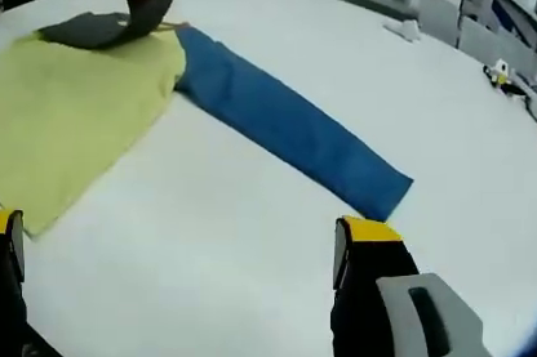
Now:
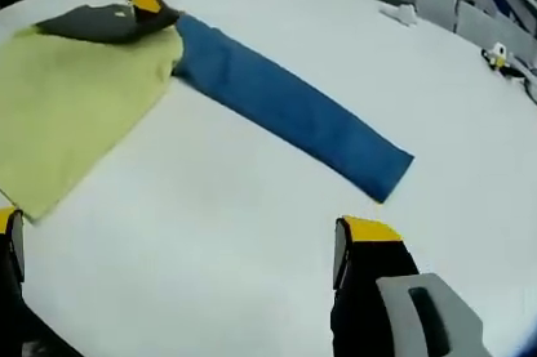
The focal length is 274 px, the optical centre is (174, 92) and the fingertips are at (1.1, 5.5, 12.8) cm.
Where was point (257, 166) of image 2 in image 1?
[258, 188]
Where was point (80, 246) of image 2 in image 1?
[79, 263]
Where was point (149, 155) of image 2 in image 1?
[149, 173]
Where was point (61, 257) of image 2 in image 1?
[60, 272]
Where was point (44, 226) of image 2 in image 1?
[43, 241]
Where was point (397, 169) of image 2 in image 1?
[396, 193]
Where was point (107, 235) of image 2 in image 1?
[106, 252]
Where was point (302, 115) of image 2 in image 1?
[304, 135]
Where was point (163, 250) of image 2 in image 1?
[162, 268]
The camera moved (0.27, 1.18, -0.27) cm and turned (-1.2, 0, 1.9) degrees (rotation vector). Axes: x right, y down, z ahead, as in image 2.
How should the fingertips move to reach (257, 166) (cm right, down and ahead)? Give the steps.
Match in image 1: (258, 188)
Lens distortion: too large to triangulate
Depth ≈ 22.4 cm
Right of the camera ≈ 7.2 cm
Down from the camera ≈ 6.4 cm
Offset = (right, down, depth) − fingertips = (7.2, 6.4, 22.4) − (1.1, 5.5, 12.8) = (6.1, 0.9, 9.6) cm
Between the fingers? no
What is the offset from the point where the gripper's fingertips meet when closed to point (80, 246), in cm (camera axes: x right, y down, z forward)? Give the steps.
Match in image 1: (79, 263)
Lens distortion: too large to triangulate
Depth ≈ 16.3 cm
Right of the camera ≈ -6.6 cm
Down from the camera ≈ 10.9 cm
Offset = (right, down, depth) − fingertips = (-6.6, 10.9, 16.3) − (1.1, 5.5, 12.8) = (-7.7, 5.4, 3.5) cm
Between the fingers? no
